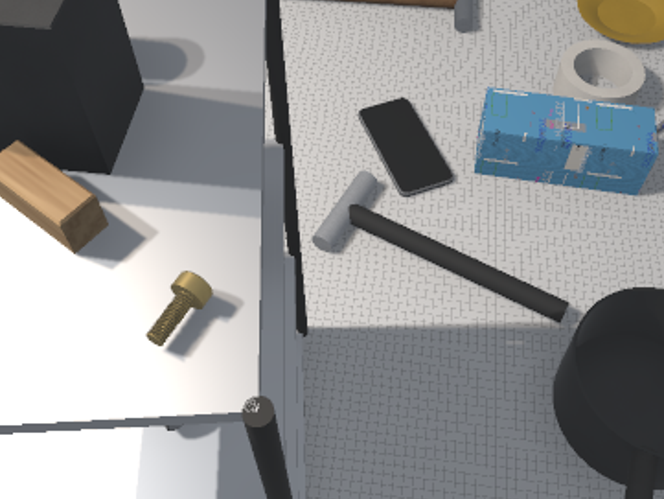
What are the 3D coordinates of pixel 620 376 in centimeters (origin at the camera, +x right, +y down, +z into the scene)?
(30.0, 13.1, 78.2)

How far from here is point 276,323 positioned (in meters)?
0.472

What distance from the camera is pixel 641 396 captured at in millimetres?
770

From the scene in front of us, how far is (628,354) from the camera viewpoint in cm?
79.5

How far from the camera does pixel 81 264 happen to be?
0.316 m

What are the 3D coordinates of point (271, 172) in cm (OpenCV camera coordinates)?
(-4.3, -5.5, 53.6)

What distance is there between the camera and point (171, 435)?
435mm

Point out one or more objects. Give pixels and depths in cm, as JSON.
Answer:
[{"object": "box", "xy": [8, 43], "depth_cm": 27.8}, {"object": "bolt", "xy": [181, 304], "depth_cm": 29.3}, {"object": "hammer", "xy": [429, 249], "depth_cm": 84.6}]

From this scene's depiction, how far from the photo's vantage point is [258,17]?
398mm

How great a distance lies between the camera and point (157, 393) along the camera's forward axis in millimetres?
285

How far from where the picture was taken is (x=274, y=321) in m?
0.473
